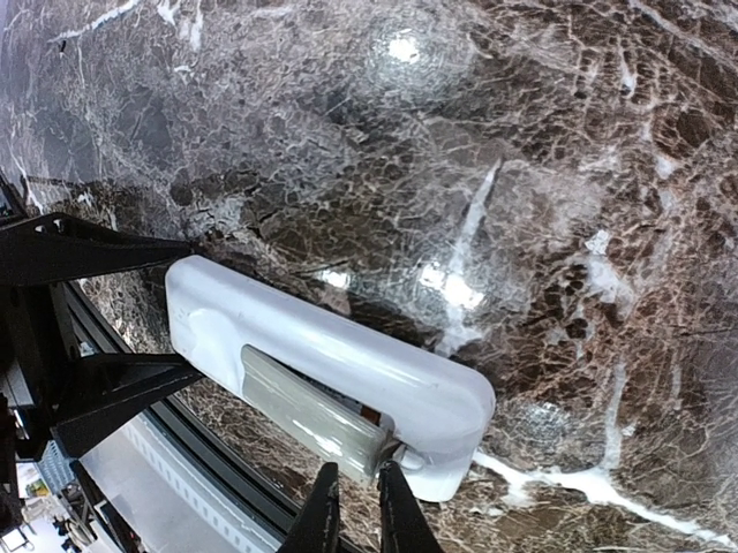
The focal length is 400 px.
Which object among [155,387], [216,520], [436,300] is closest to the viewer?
[436,300]

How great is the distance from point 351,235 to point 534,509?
111mm

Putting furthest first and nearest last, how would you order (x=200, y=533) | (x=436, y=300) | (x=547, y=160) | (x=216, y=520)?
1. (x=200, y=533)
2. (x=216, y=520)
3. (x=436, y=300)
4. (x=547, y=160)

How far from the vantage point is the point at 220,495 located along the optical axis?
222mm

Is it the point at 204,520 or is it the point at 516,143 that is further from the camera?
the point at 204,520

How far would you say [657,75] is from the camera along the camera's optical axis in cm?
6.2

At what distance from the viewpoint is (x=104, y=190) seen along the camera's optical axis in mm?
194

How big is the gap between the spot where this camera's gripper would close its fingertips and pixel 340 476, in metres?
0.07

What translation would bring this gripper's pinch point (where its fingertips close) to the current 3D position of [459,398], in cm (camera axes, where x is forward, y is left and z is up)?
(0.1, -2.5, 2.1)

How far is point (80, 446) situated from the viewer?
0.12 metres

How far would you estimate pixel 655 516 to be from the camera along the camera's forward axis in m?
0.09

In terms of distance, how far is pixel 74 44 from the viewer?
183mm

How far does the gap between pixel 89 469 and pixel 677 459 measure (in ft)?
2.44

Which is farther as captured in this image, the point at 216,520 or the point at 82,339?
the point at 82,339

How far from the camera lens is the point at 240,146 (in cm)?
12.9

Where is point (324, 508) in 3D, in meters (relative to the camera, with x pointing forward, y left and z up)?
(0.070, 0.007, -0.047)

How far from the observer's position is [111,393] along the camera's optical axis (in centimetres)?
13.8

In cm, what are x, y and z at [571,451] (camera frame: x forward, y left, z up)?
(9.8, -6.3, -5.2)

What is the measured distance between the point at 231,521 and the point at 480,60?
0.29 m

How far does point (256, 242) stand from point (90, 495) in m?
0.77

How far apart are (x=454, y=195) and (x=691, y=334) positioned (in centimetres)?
7.2

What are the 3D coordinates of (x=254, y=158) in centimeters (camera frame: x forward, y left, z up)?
(12.8, 3.6, 4.1)

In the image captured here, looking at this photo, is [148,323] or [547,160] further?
[148,323]

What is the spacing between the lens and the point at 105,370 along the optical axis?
16.2 centimetres

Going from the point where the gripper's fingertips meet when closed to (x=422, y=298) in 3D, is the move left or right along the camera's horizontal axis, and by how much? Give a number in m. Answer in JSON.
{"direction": "right", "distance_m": 0.018}

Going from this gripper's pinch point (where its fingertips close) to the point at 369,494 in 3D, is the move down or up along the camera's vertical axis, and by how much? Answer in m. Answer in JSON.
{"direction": "down", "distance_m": 0.039}

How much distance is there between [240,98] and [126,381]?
0.14m
